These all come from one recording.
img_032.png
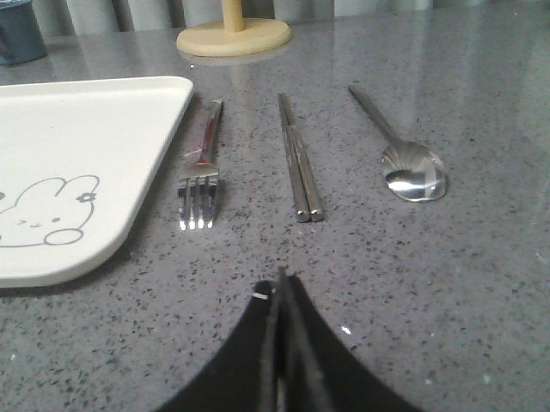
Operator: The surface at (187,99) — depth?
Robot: 35.5 centimetres
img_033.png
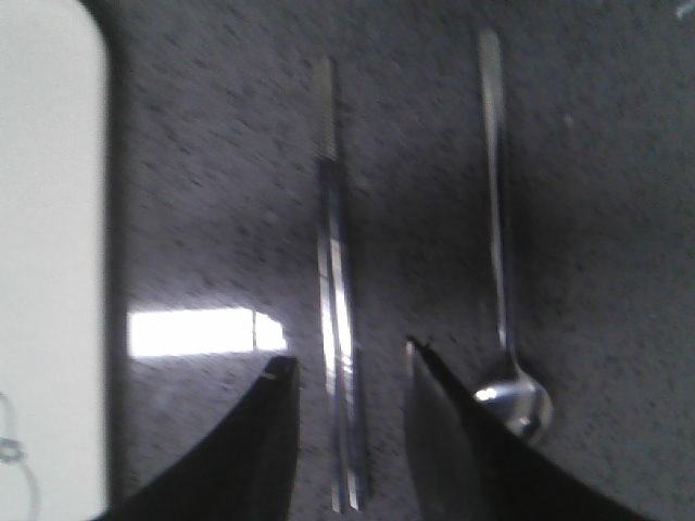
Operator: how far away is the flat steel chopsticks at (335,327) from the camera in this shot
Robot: 21.3 centimetres
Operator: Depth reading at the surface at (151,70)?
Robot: 20.0 centimetres
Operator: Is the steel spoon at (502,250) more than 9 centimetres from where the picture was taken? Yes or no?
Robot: yes
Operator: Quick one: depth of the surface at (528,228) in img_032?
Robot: 21.0 centimetres
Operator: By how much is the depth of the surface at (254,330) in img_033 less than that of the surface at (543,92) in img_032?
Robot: 13.4 centimetres
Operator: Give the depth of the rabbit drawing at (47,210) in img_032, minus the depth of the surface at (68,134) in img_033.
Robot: 5.3 centimetres
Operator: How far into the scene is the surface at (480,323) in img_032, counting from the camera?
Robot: 16.6 centimetres
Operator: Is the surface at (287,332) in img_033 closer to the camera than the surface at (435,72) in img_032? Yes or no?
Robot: yes
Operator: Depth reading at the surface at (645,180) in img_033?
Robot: 21.7 centimetres
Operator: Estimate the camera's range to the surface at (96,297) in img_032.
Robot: 19.3 centimetres
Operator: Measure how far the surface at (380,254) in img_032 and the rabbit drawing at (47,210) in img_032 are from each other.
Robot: 19.1 centimetres
